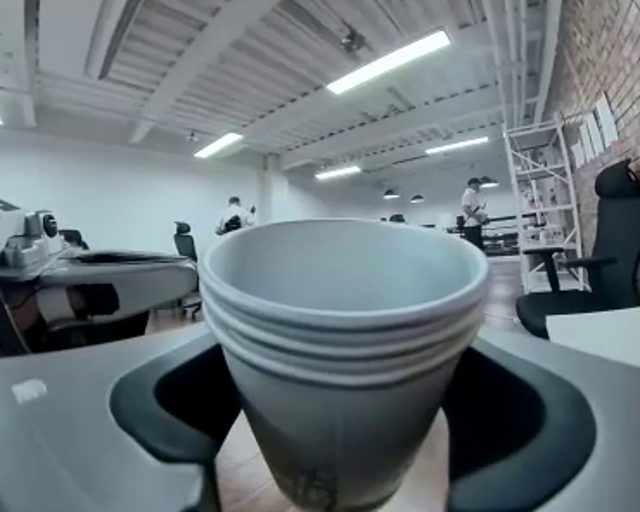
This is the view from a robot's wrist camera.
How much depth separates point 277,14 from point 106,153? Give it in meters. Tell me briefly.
1.68 metres.

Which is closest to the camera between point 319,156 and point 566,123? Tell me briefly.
It looks like point 566,123 is nearer.

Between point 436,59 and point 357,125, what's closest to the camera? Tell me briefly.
Point 436,59, by the look of it.

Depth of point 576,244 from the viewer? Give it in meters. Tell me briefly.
About 1.84 metres.

